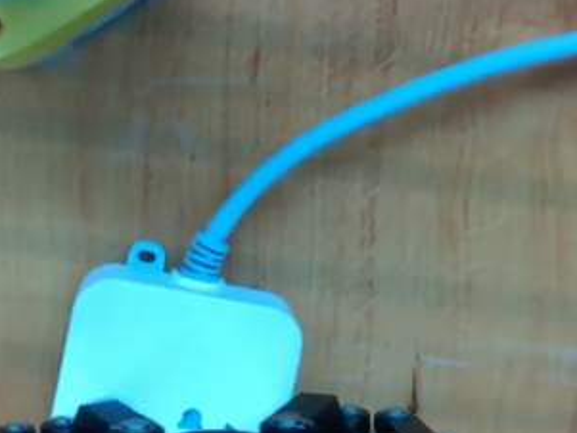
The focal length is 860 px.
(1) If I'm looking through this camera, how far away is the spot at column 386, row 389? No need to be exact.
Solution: ~313 millimetres
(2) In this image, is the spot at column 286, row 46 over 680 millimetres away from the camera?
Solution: No
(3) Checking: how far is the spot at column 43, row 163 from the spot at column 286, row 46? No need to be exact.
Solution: ~91 millimetres
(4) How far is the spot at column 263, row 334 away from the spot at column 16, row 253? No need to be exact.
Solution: ~89 millimetres
